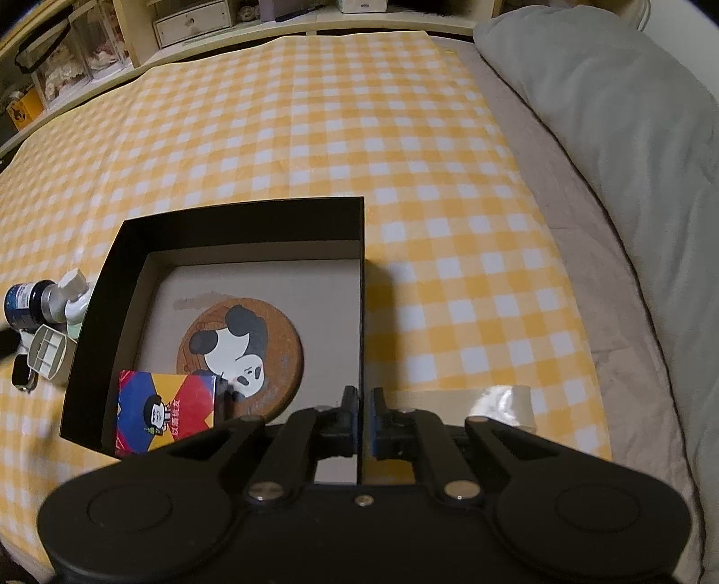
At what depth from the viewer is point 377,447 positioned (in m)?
0.092

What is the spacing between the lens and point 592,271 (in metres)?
0.263

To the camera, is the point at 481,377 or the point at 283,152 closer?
the point at 481,377

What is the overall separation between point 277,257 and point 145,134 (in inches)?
12.73

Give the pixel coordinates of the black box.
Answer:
(357,234)

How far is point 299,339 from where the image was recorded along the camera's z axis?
231mm

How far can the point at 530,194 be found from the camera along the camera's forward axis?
0.980 feet

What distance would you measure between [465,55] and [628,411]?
0.554 m

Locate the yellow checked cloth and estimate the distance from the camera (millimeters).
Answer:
(315, 126), 329 millimeters

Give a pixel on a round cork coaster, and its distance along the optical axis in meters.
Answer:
(252, 342), 0.222 meters

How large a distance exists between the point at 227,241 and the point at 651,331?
1.278ft

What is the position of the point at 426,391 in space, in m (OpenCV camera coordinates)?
(0.040, 0.054, 0.216)

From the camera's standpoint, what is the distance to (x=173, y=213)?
8.27 inches

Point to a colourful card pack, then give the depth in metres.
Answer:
(164,411), 0.182 metres

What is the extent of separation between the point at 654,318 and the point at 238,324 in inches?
14.28

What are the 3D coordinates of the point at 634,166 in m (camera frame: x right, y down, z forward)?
(0.268, -0.144, 0.230)

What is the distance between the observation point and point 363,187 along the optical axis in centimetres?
29.2

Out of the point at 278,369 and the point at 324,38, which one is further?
the point at 324,38

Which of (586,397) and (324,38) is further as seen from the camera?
(324,38)

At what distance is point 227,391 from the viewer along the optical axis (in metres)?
0.204

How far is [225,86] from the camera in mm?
374
